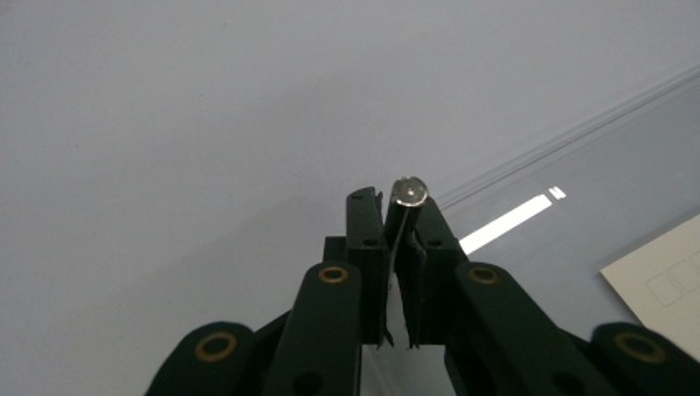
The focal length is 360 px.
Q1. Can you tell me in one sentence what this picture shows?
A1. A black robotic gripper holds a small shiny metal cylinder above a pale surface, with a clear sheet and part of a cream-colored item with outlined squares off to the right.

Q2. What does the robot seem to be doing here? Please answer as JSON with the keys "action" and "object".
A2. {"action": "holding", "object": "small metal cylinder"}

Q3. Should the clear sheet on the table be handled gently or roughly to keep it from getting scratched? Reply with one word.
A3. Gently

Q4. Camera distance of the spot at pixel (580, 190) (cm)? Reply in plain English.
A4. The camera sees the spot at pixel (580, 190) at a depth of 13.9 cm.

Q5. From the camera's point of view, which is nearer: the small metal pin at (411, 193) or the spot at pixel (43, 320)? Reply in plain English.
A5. From the camera's viewpoint, the closer of the small metal pin at (411, 193) and the spot at pixel (43, 320) is the small metal pin at (411, 193).

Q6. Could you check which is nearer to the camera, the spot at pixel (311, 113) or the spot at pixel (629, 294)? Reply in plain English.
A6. Of the spot at pixel (311, 113) and the spot at pixel (629, 294), the lower depth value goes to the spot at pixel (629, 294).

